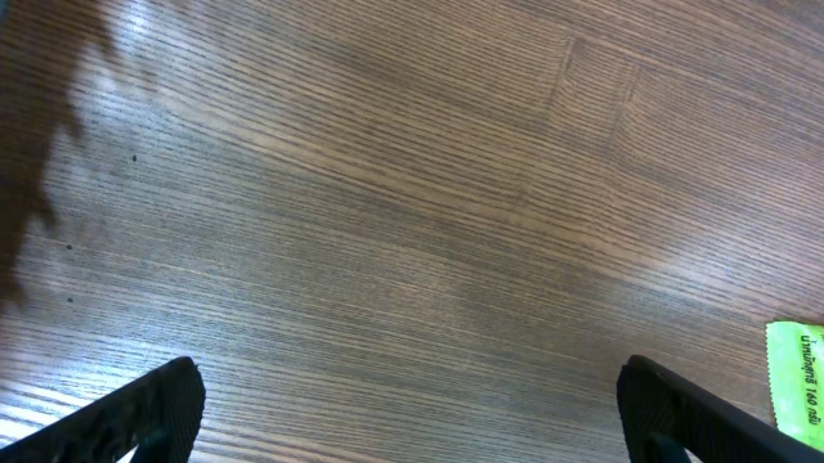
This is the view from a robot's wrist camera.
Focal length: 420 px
> Along the approach direction, how far must the gripper still advance to reach the green packet near (793, 338) (millimetres)? No need to be exact. Reply in plain English.
Around 105 mm to go.
> Should the hand be moved left or right to match up with the green packet near (793, 338)? Reply in plain English.
Confirmed: right.
